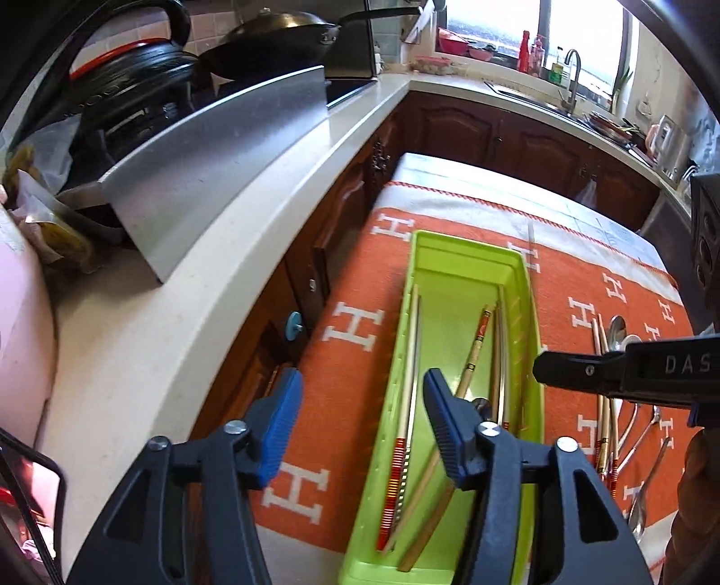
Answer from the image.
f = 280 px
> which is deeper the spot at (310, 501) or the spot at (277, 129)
the spot at (277, 129)
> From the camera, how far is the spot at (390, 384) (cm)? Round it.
17 centimeters
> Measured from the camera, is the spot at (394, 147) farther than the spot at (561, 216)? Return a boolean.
true
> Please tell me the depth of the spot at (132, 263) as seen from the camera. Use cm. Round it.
18 centimeters
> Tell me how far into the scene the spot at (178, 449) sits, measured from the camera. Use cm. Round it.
7 centimeters
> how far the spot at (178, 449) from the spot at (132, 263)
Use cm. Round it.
19 centimeters
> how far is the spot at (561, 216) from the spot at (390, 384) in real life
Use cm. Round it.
45 centimeters
